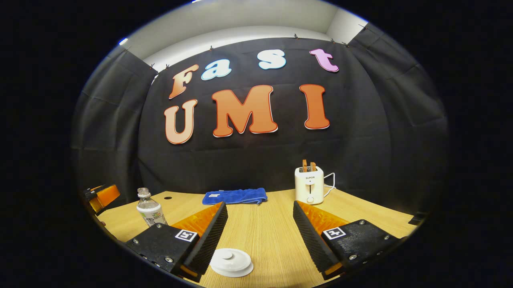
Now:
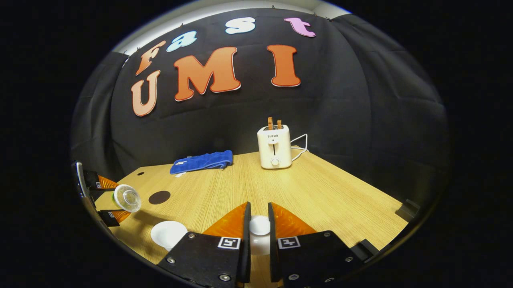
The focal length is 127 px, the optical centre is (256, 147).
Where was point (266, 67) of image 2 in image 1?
[299, 108]
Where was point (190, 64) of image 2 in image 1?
[229, 99]
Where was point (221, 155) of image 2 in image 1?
[256, 192]
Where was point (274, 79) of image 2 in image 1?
[307, 121]
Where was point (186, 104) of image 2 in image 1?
[224, 140]
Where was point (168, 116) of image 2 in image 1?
[205, 149]
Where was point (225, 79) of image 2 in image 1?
[263, 120]
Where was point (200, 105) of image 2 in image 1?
[238, 143]
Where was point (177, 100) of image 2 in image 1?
[215, 136]
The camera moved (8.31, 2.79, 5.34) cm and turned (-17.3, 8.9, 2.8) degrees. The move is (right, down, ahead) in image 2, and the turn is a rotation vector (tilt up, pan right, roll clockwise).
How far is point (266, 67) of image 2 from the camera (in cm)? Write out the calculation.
Same point in image 1: (299, 108)
Lens distortion: too large to triangulate
Depth by eye ≈ 55.4 cm
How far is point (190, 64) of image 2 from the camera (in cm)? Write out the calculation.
Same point in image 1: (229, 99)
Lens distortion: too large to triangulate
Depth by eye ≈ 48.8 cm
